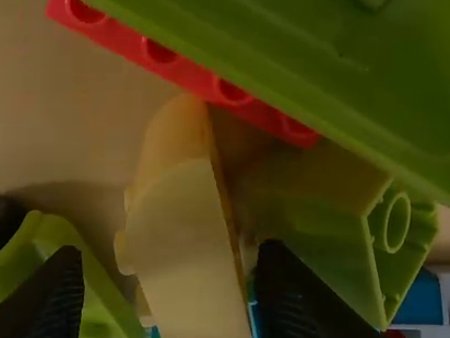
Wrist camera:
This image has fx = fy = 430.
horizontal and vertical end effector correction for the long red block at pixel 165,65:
left 0.1 centimetres, up 4.5 centimetres
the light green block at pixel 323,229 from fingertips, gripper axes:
right 3.0 centimetres, up 1.5 centimetres, back 0.5 centimetres
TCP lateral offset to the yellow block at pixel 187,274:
right 0.3 centimetres
